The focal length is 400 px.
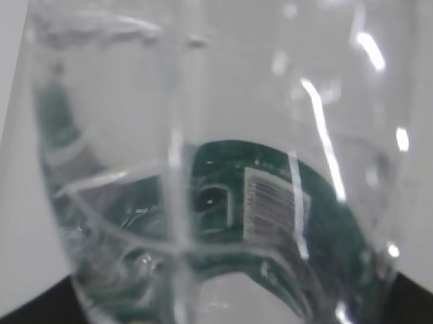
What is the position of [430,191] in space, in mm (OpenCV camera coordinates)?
(182, 26, 339)

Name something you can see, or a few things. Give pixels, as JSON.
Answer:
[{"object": "bottle", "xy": [214, 101]}]

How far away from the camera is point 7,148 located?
16.69 inches

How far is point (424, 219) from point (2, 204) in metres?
0.395

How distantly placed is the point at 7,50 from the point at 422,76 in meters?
0.422

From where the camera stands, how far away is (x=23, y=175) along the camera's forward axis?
0.421 meters

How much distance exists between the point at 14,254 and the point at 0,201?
54 millimetres

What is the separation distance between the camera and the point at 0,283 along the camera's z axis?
0.402 metres

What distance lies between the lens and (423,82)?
0.355 m

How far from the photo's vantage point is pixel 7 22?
0.440 metres

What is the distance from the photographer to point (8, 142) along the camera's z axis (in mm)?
428

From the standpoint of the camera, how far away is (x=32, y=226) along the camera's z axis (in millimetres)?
411

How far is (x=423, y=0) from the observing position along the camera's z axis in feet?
1.195

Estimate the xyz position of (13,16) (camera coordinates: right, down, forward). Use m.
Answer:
(-0.223, -0.161, 0.443)

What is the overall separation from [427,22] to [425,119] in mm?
94
